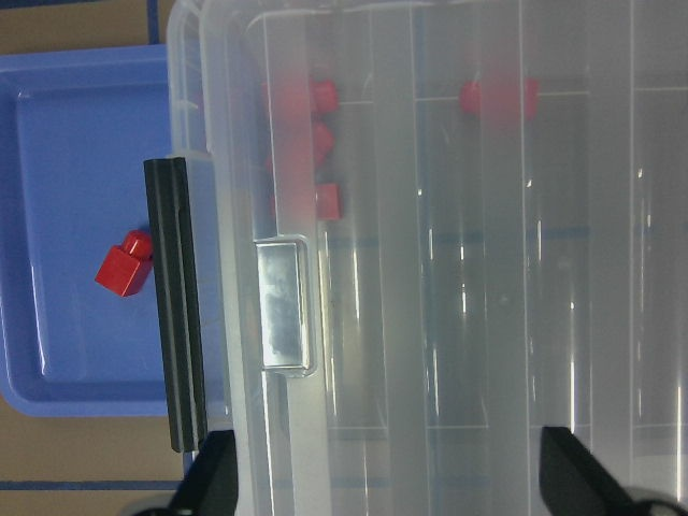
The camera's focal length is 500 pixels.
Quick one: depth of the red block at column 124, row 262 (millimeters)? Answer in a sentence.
Seen from the camera, the red block at column 124, row 262 lies at a depth of 449 mm.

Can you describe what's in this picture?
A robot's gripper fingers are at the bottom edge of a view of a ribbed, see-through plastic container with red pieces visible through it, next to a blue tray holding a red block, on a brown surface with dark blue lines.

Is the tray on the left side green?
No, it's blue.

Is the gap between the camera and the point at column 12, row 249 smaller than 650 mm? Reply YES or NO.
YES.

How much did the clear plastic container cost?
Can't tell from the photo.

